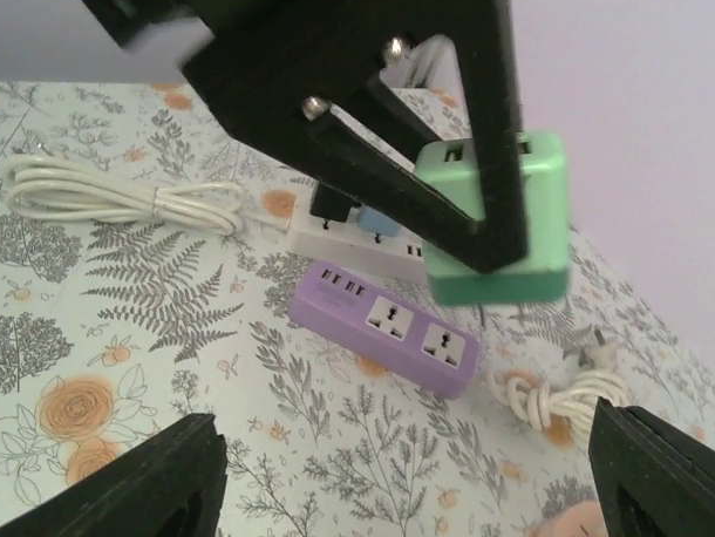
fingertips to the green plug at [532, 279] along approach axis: 0.052 metres.
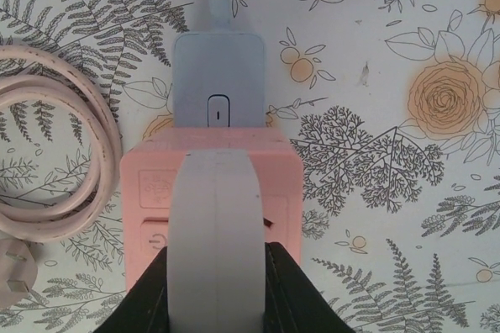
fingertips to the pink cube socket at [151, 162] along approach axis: 0.028 metres.
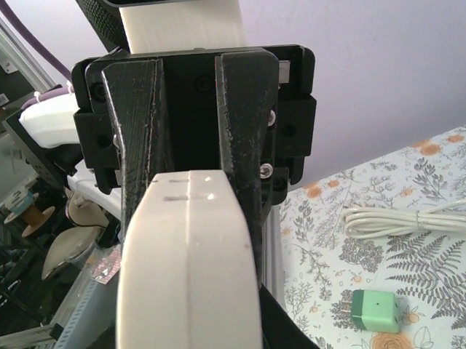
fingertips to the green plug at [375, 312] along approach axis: 0.186 metres.
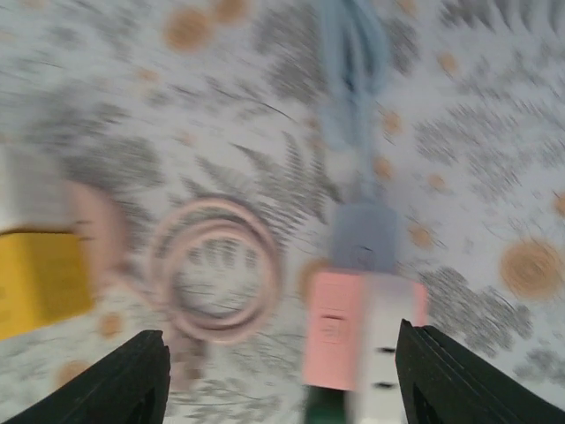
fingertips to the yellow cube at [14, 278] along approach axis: 0.108 metres.
